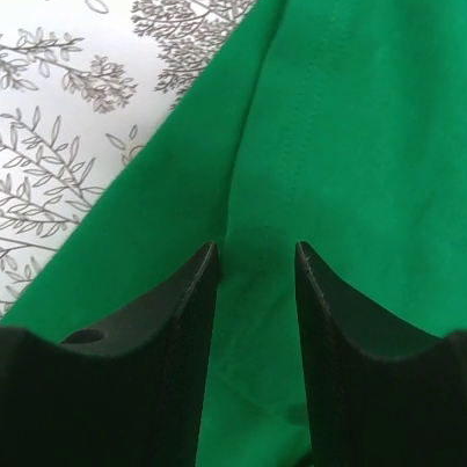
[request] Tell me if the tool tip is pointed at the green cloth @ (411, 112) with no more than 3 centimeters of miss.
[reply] No
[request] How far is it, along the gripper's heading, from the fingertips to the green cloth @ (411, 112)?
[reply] Around 1.9 inches
